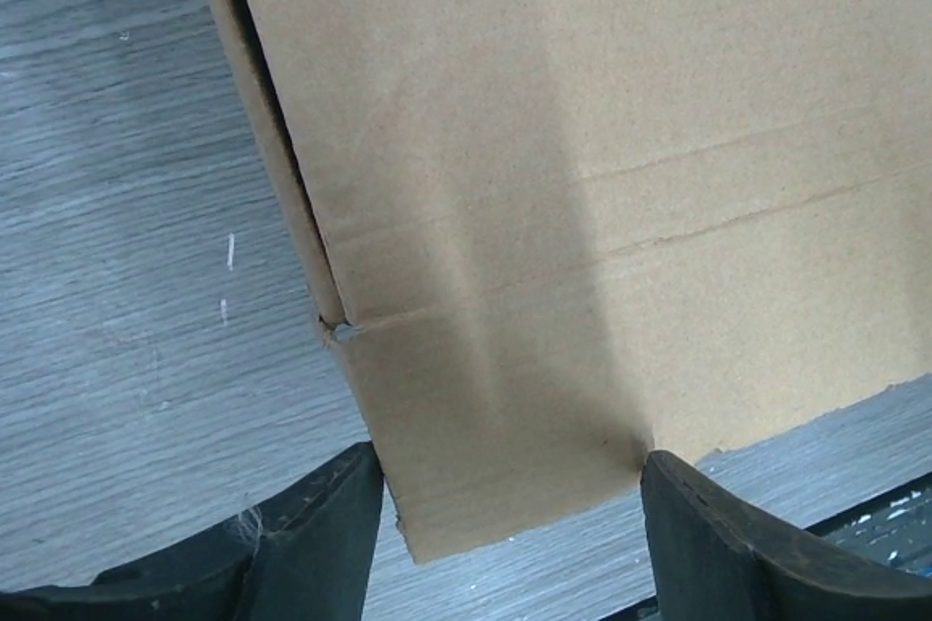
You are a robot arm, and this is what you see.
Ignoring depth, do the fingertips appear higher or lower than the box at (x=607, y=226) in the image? lower
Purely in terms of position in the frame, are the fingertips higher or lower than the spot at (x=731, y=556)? higher
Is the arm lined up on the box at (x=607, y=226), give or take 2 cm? no
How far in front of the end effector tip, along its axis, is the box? 2.7 cm
